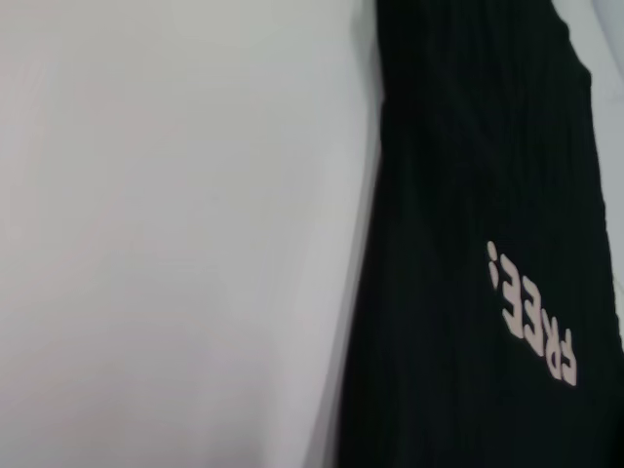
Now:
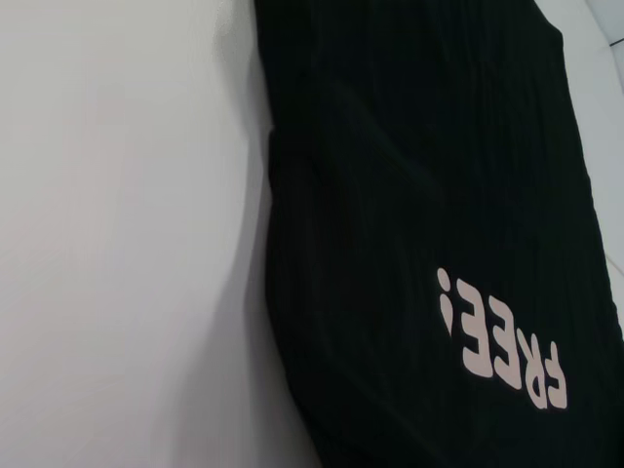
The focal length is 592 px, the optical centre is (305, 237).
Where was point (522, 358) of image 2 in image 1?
[544, 333]
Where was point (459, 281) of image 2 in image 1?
[503, 256]
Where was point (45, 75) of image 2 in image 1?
[259, 28]
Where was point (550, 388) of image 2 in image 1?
[564, 365]
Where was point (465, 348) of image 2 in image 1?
[504, 309]
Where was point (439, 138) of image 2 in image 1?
[494, 138]
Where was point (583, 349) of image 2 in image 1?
[590, 344]
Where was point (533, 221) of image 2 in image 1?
[559, 227]
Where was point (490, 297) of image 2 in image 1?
[525, 277]
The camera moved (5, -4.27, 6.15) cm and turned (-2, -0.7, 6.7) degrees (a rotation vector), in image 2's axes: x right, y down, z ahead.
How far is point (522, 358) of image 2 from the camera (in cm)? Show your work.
Match in image 1: (544, 333)
Lens distortion: small
With the camera's turn undone = (544, 333) rotated by (2, 0.7, -6.7) degrees = (560, 283)
Parallax in y = 283 - 358 = -75 px
Pixels from centre = 283 - 237 = 46 px
Depth = (focal length * move down - pixels from centre * move ahead) / parallax = (592 * (-4.27) - 46 * 6.15) / (-75) = (-2527.84 - 282.9) / (-75) = -2810.74 / (-75) = 37.5 cm
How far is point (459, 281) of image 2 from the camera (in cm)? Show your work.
Match in image 1: (503, 256)
Lens distortion: small
With the camera's turn undone = (503, 256) rotated by (2, 0.7, -6.7) degrees = (511, 212)
Parallax in y = 212 - 281 = -69 px
Pixels from centre = 212 - 237 = -25 px
Depth = (focal length * move down - pixels from centre * move ahead) / parallax = (592 * (-4.27) - (-25) * 6.15) / (-69) = (-2527.84 - (-153.75)) / (-69) = -2374.09 / (-69) = 34.4 cm
